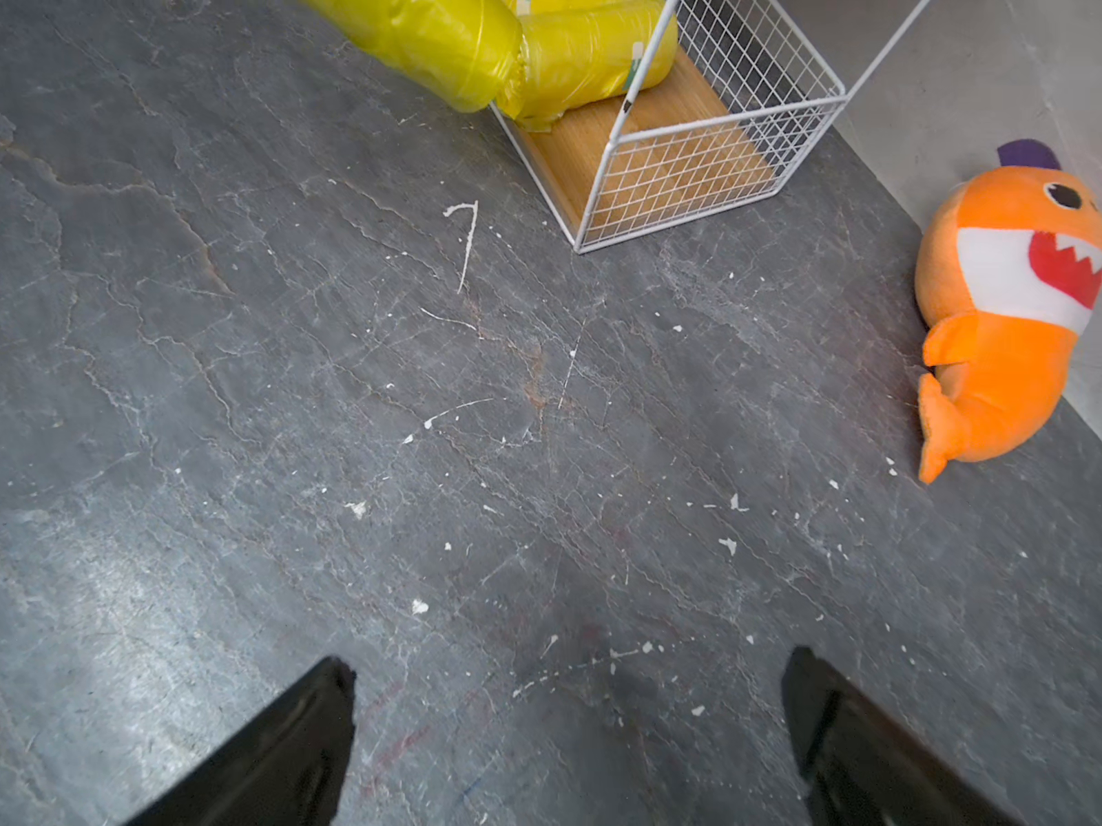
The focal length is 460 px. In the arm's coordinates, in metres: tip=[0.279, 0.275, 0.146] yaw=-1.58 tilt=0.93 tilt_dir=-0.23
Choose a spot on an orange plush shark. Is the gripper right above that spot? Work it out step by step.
Orange plush shark: pixel (1016, 245)
Going straight down, the gripper lands at: (503, 658)
Offset right in the picture ≈ 0.304 m
Offset up in the picture ≈ 0.227 m
Picture right, in the arm's axes = (cos(yaw), sin(yaw)) = (cos(-1.58), sin(-1.58)) = (-0.009, -1.000)
Picture up, in the arm's axes = (-sin(yaw), cos(yaw)) = (1.000, -0.009)
Move = offset right × picture right + offset up × picture up = 0.304 × (-0.009, -1.000) + 0.227 × (1.000, -0.009) = (0.224, -0.306) m
Target = tip + move = (0.279, 0.275) + (0.224, -0.306) = (0.503, -0.031) m
Distance to move = √(0.224² + (-0.306)²) = 0.379 m
Lined up (within 0.02 m)? 0.379 ≥ 0.02, so no
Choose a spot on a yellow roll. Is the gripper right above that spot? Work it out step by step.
Yellow roll: pixel (585, 47)
Going straight down, the gripper lands at: (503, 658)
Offset right in the picture ≈ 0.018 m
Offset up in the picture ≈ 0.327 m
Picture right, in the arm's axes = (cos(yaw), sin(yaw)) = (cos(-1.58), sin(-1.58)) = (-0.009, -1.000)
Picture up, in the arm's axes = (-sin(yaw), cos(yaw)) = (1.000, -0.009)
Move = offset right × picture right + offset up × picture up = 0.018 × (-0.009, -1.000) + 0.327 × (1.000, -0.009) = (0.327, -0.021) m
Target = tip + move = (0.279, 0.275) + (0.327, -0.021) = (0.606, 0.254) m
Distance to move = √(0.327² + (-0.021)²) = 0.328 m
Lined up (within 0.02 m)? 0.328 ≥ 0.02, so no
